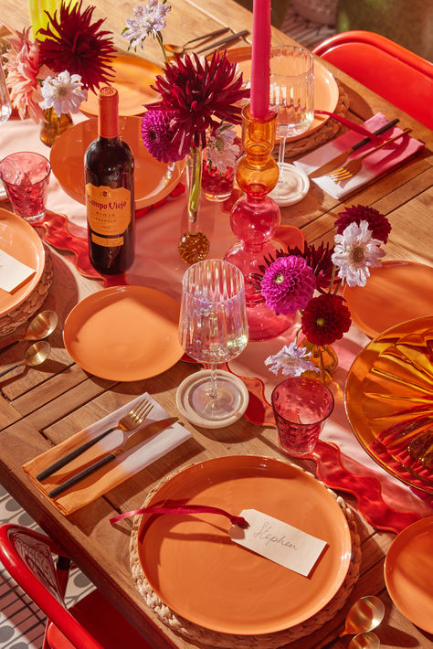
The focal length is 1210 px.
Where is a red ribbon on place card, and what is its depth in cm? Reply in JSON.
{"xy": [183, 510], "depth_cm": 148.3}
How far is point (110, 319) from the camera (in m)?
1.712
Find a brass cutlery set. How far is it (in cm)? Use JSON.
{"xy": [123, 447], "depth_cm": 156.2}
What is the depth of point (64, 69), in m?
1.844
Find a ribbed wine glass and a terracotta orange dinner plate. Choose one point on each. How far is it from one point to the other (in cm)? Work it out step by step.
Ribbed wine glass: pixel (213, 342), depth ≈ 150.2 cm
Terracotta orange dinner plate: pixel (231, 567), depth ≈ 145.3 cm
Gap across the image ≈ 27.0 cm
Depth gap = 150.2 - 145.3 = 4.9 cm
Total distance = sqrt(gap across the image^2 + depth gap^2) = sqrt(27.0^2 + 4.9^2) = 27.4 cm
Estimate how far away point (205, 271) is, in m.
1.571
